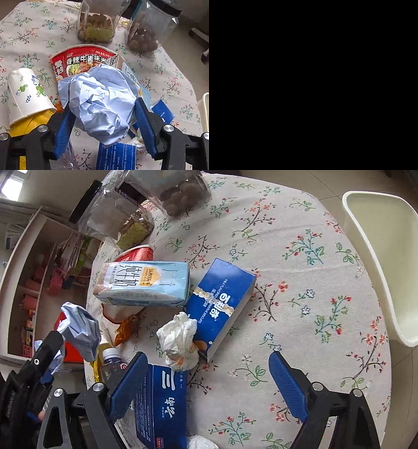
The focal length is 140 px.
I'd like the distance from the camera to the red noodle bowl at column 84, row 62.
9.4 in

i need the depth for the paper cup at column 27, row 94
7.0 in

Depth to pixel column 155, row 74, please.
13.6 in

